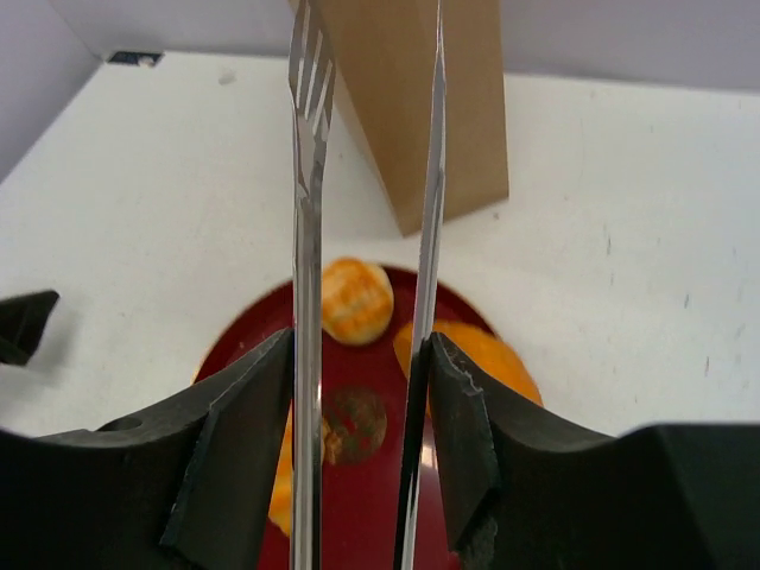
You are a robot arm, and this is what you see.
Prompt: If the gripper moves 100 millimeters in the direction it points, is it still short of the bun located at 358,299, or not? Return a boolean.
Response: True

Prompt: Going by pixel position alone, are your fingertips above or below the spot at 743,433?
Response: In the frame, the fingertips are above the spot at 743,433.

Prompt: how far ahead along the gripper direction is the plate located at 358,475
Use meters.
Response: The gripper's remaining advance to be level with the plate located at 358,475 is 0.044 meters.

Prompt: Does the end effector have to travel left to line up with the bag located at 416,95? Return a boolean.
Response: False

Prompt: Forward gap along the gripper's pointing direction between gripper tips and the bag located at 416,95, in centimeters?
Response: The approach-axis offset between the TCP and the bag located at 416,95 is 25.2 centimeters.

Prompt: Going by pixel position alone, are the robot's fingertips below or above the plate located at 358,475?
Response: In the picture, the robot's fingertips are above the plate located at 358,475.

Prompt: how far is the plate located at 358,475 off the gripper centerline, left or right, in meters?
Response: The left/right displacement of the plate located at 358,475 relative to the tool tip is 0.013 meters to the left.

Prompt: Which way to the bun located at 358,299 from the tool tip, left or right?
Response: Aligning the TCP with the bun located at 358,299 requires a shift to the left.

